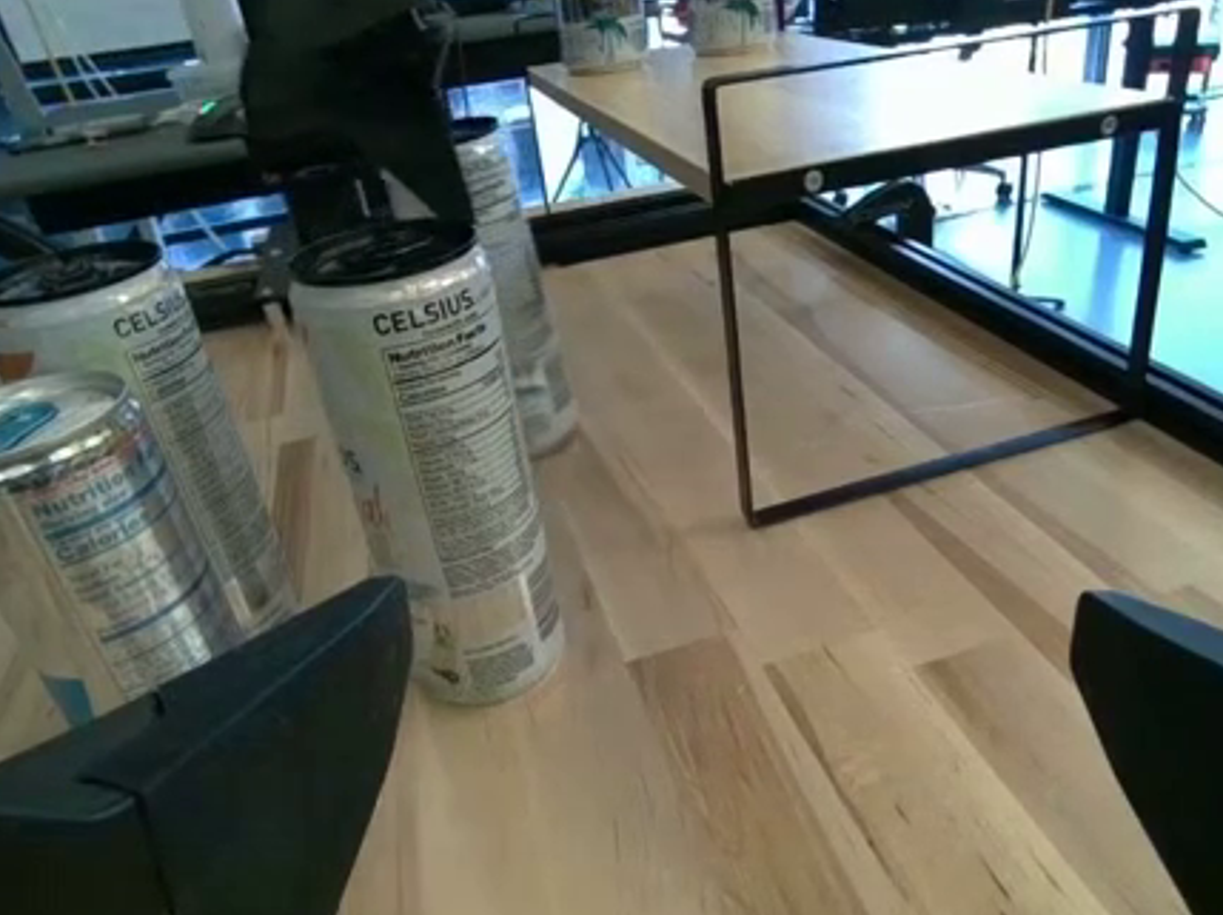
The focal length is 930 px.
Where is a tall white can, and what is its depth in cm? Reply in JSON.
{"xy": [591, 38], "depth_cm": 58.9}
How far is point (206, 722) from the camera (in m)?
0.067
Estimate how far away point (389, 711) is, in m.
0.096
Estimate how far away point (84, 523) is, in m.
0.233
